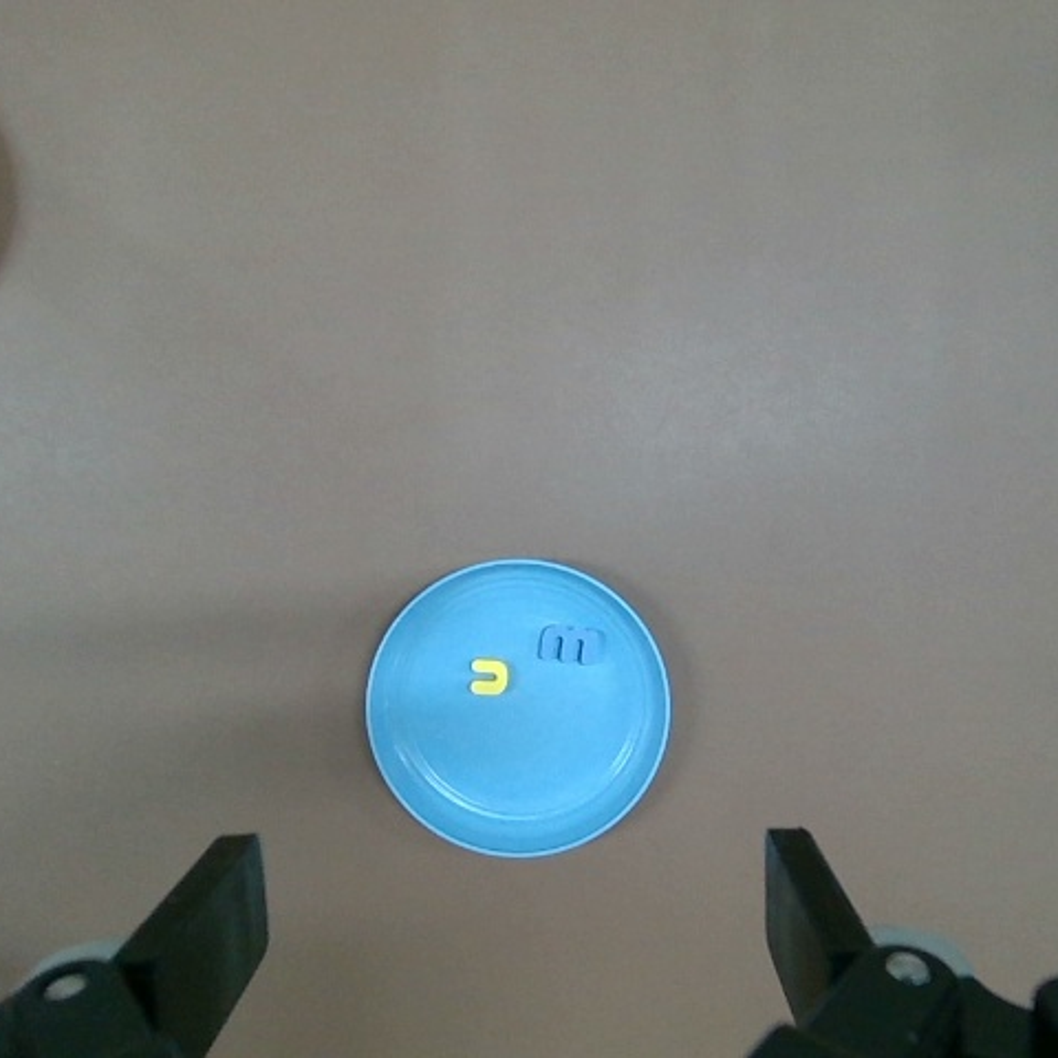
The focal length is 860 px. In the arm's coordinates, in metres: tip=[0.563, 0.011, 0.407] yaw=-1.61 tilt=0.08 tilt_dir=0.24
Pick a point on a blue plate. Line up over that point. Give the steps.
Blue plate: pixel (516, 684)
Going straight down, the gripper lands at: (565, 597)
Offset right in the picture ≈ -0.034 m
Offset up in the picture ≈ -0.059 m
Picture right, in the arm's axes = (cos(yaw), sin(yaw)) = (cos(-1.61), sin(-1.61)) = (-0.039, -0.999)
Picture up, in the arm's axes = (-sin(yaw), cos(yaw)) = (0.999, -0.039)
Move = offset right × picture right + offset up × picture up = -0.034 × (-0.039, -0.999) + (-0.059) × (0.999, -0.039) = (-0.058, 0.036) m
Goal = tip + move = (0.563, 0.011) + (-0.058, 0.036) = (0.505, 0.047) m
Distance to move = √((-0.058)² + 0.036²) = 0.068 m
Lined up already (within 0.02 m)? 0.068 ≥ 0.02, so no
